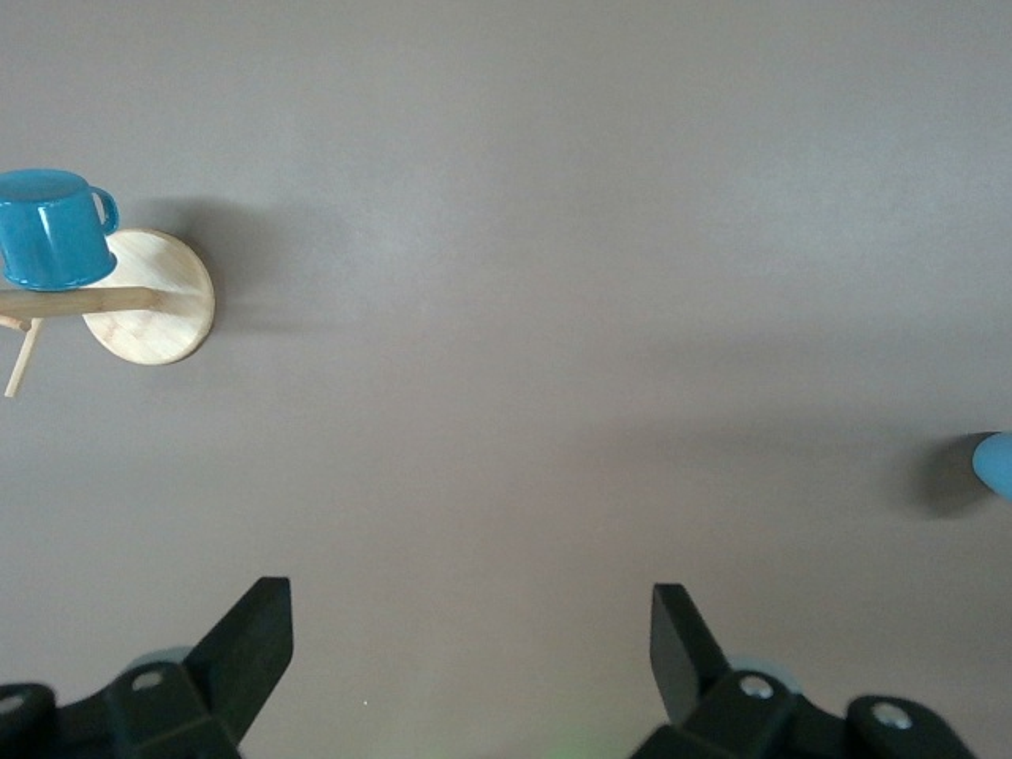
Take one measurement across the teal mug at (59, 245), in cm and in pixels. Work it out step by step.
Physical span ~ 9.0 cm
Edges: (59, 169), (59, 290)
Span in the image = 290 - 169 = 121 px
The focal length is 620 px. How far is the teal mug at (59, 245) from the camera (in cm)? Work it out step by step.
Distance = focal length * physical span / span in the image = 620 * 9.0 / 121 = 46.1 cm
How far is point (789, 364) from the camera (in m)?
0.589
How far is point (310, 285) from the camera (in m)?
0.591
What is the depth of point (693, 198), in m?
0.565
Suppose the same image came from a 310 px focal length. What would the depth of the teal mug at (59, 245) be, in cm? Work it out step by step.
Distance = focal length * physical span / span in the image = 310 * 9.0 / 121 = 23.1 cm
